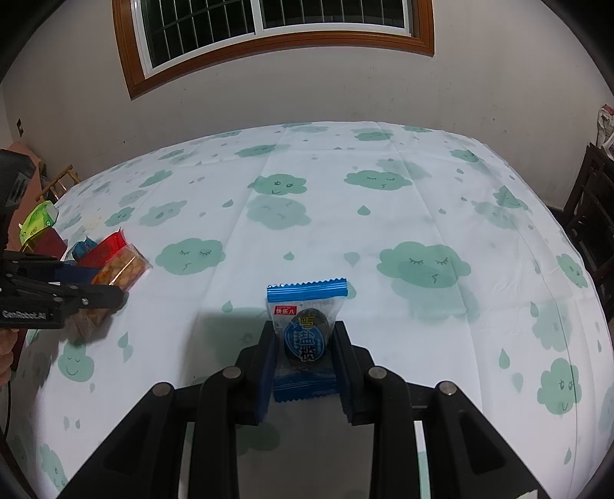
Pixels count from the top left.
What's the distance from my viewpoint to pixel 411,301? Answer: 13.6 cm, roughly.
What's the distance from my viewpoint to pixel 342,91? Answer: 81.2 cm, roughly.
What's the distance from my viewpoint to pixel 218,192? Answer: 24.6 cm, roughly.
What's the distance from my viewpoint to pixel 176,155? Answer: 37.9 cm, roughly.
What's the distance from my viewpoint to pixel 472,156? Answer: 27.6 cm, roughly.
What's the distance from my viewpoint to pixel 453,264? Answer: 14.9 cm, roughly.
